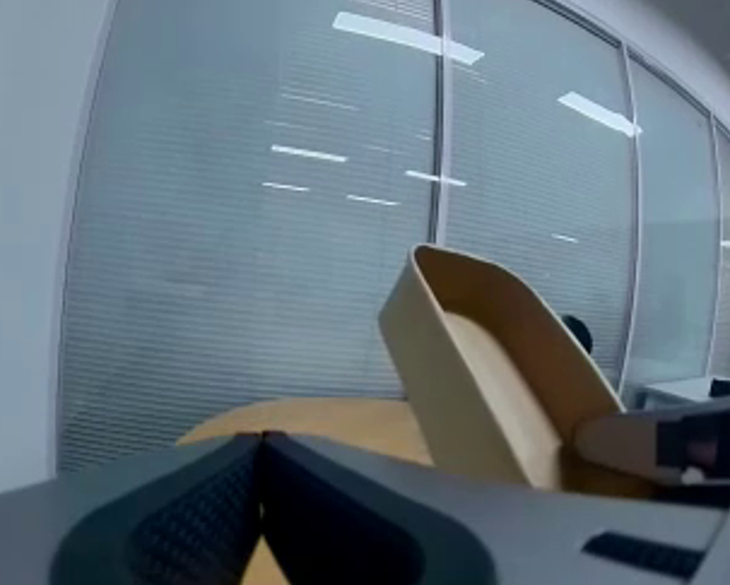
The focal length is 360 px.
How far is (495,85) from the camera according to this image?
117.8 cm

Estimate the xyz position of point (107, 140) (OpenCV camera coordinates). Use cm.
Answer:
(-65.3, -40.1, 73.3)

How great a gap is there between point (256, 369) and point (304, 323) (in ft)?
0.606

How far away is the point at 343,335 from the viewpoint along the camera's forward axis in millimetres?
1050

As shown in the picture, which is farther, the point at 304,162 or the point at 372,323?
the point at 372,323

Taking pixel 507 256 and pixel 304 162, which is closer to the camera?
pixel 304 162

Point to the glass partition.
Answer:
[401, 30]

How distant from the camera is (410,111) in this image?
1067 millimetres

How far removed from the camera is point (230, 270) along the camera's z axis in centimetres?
90.5

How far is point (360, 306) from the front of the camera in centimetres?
106.2

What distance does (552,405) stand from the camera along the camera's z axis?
0.225m

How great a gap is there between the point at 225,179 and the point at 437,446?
896 mm

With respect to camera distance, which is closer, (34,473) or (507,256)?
(34,473)

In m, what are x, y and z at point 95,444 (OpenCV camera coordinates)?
(-0.729, 0.458, 0.804)

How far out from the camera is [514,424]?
0.692ft

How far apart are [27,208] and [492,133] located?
56.02 inches

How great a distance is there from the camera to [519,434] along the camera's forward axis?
8.12 inches

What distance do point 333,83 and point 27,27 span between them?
900 mm
